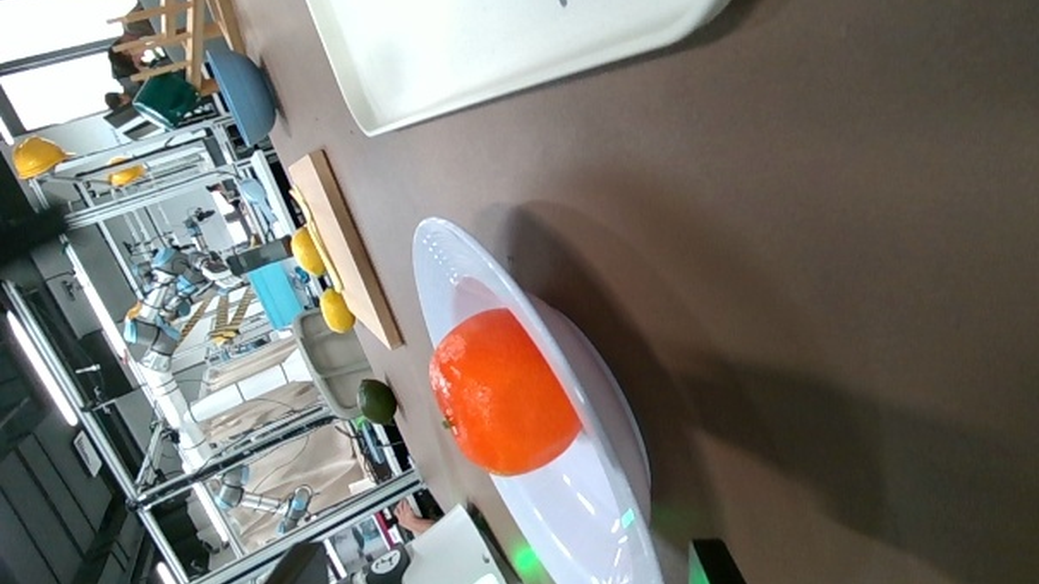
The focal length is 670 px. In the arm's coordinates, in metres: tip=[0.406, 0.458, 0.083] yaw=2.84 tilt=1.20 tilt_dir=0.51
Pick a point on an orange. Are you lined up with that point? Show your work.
Orange: at (509, 413)
Where the gripper would land, going straight down: (756, 414)
Gap right in the picture ≈ -0.071 m
Gap up in the picture ≈ -0.061 m
Picture right, in the arm's axes = (cos(yaw), sin(yaw)) = (cos(2.84), sin(2.84)) = (-0.955, 0.297)
Picture up, in the arm's axes = (-sin(yaw), cos(yaw)) = (-0.297, -0.955)
Move = gap right × picture right + gap up × picture up = -0.071 × (-0.955, 0.297) + (-0.061) × (-0.297, -0.955) = (0.086, 0.037) m
Target = tip + move = (0.406, 0.458) + (0.086, 0.037) = (0.492, 0.495) m
Distance to move = √(0.086² + 0.037²) = 0.094 m
Lined up (within 0.02 m)? 0.094 ≥ 0.02, so no
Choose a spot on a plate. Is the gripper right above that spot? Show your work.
Plate: at (577, 507)
Where the gripper would land, going straight down: (756, 414)
Gap right in the picture ≈ -0.062 m
Gap up in the picture ≈ -0.164 m
Picture right, in the arm's axes = (cos(yaw), sin(yaw)) = (cos(2.84), sin(2.84)) = (-0.955, 0.297)
Picture up, in the arm's axes = (-sin(yaw), cos(yaw)) = (-0.297, -0.955)
Move = gap right × picture right + gap up × picture up = -0.062 × (-0.955, 0.297) + (-0.164) × (-0.297, -0.955) = (0.108, 0.138) m
Target = tip + move = (0.406, 0.458) + (0.108, 0.138) = (0.514, 0.596) m
Distance to move = √(0.108² + 0.138²) = 0.175 m
Lined up (within 0.02 m)? 0.175 ≥ 0.02, so no
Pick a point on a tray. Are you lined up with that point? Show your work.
Tray: at (452, 4)
Where the gripper would land, going straight down: (756, 414)
Gap right in the picture ≈ -0.179 m
Gap up in the picture ≈ 0.049 m
Picture right, in the arm's axes = (cos(yaw), sin(yaw)) = (cos(2.84), sin(2.84)) = (-0.955, 0.297)
Picture up, in the arm's axes = (-sin(yaw), cos(yaw)) = (-0.297, -0.955)
Move = gap right × picture right + gap up × picture up = -0.179 × (-0.955, 0.297) + 0.049 × (-0.297, -0.955) = (0.156, -0.100) m
Target = tip + move = (0.406, 0.458) + (0.156, -0.100) = (0.562, 0.358) m
Distance to move = √(0.156² + (-0.100)²) = 0.185 m
Lined up (within 0.02 m)? 0.185 ≥ 0.02, so no
